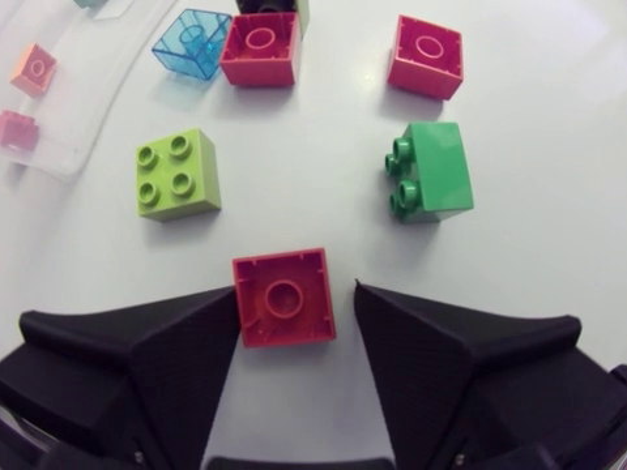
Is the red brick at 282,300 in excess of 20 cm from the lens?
nope
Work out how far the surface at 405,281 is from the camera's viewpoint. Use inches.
approx. 4.7 in
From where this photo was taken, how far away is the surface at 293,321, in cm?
approx. 10.1 cm
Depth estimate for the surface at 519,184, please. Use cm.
approx. 12.0 cm
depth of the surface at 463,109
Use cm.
approx. 12.4 cm
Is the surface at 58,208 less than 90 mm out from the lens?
nope
